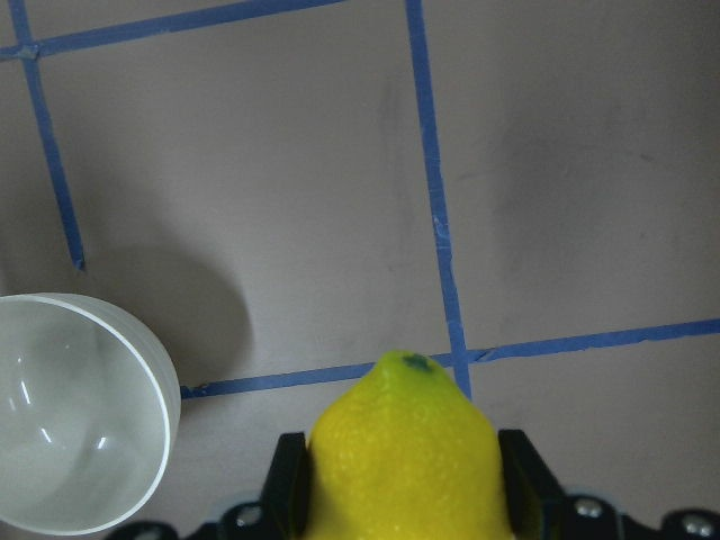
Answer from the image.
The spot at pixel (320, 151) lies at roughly 13.0 in from the camera.
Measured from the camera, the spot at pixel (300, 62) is 12.6 in away.
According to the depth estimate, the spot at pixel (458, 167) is 12.9 in from the camera.
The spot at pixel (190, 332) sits 14.2 in from the camera.
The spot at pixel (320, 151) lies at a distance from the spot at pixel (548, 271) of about 6.5 in.
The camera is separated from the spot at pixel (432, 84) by 12.5 in.
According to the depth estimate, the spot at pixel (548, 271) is 13.3 in from the camera.
